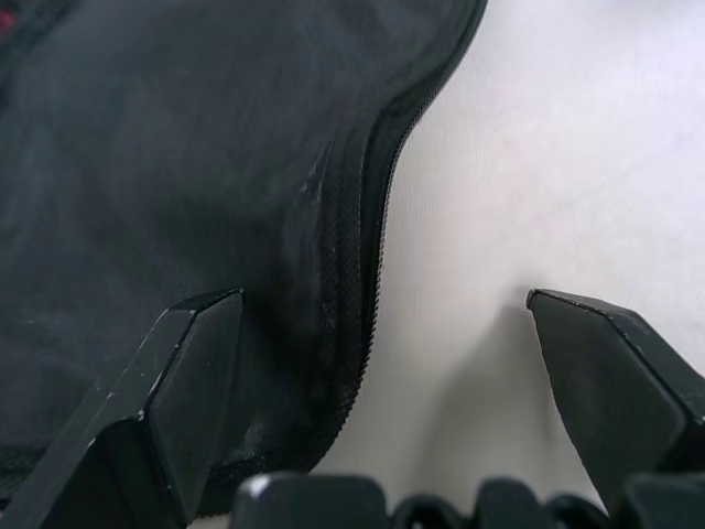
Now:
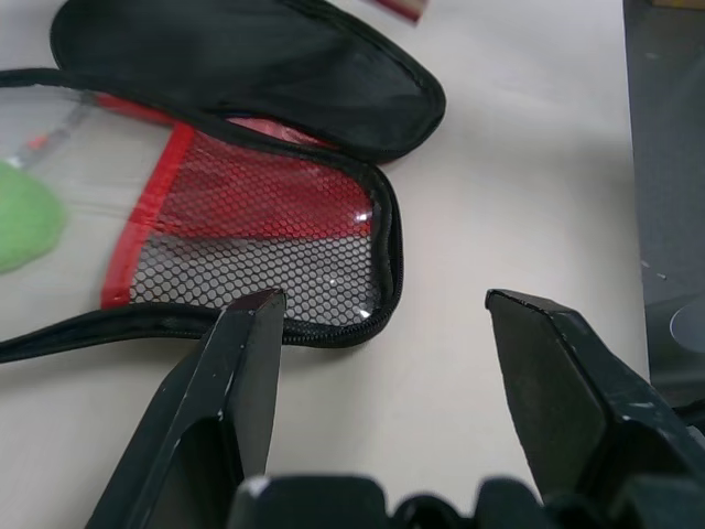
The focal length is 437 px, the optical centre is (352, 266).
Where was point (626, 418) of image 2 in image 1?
on the gripper
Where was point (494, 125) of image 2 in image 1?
out of view
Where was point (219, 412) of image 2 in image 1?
on the gripper
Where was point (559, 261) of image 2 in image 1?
out of view
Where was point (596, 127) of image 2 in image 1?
out of view
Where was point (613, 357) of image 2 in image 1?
on the gripper
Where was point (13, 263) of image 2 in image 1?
out of view
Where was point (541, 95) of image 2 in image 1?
out of view
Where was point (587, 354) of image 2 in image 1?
on the gripper
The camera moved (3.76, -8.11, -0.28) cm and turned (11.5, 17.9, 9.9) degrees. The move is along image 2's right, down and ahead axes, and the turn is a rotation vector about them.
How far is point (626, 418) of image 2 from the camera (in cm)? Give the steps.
Same point in image 1: it moves with the camera, so can't triangulate
Depth by eye ≈ 5.9 cm
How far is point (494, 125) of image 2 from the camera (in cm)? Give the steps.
Same point in image 1: out of view, so can't triangulate
Depth by eye ≈ 27.6 cm
